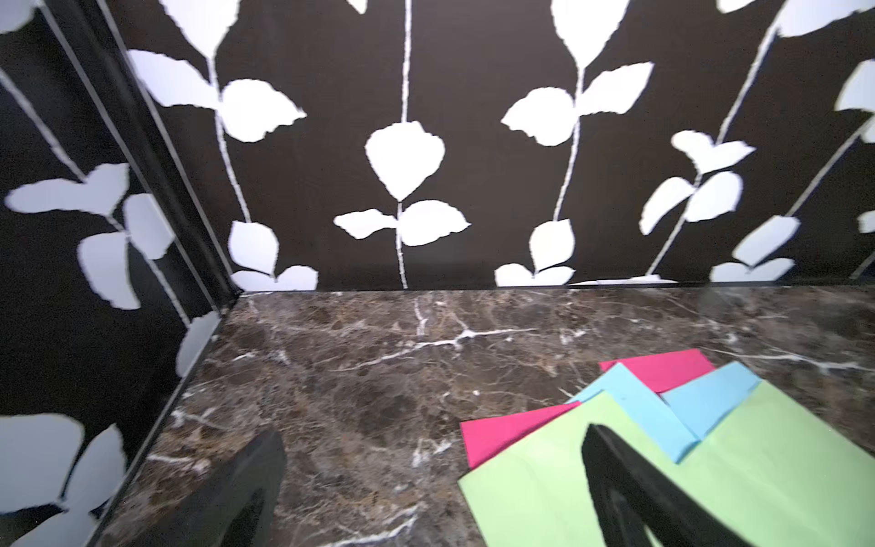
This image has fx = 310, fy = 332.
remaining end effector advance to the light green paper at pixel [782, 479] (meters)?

The light green paper at pixel [782, 479]: 0.122 meters.

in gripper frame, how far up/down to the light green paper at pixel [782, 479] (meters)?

In the gripper's frame, the vertical correction needed to align with the light green paper at pixel [782, 479] is 0.233 meters down.

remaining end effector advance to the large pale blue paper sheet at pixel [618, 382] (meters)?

The large pale blue paper sheet at pixel [618, 382]: 0.220 meters.

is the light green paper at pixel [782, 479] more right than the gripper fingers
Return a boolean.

true

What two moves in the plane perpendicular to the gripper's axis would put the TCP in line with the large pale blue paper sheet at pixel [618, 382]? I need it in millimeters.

The in-plane displacement from the gripper axis to the large pale blue paper sheet at pixel [618, 382] amounts to 238 millimeters to the right and 210 millimeters down.

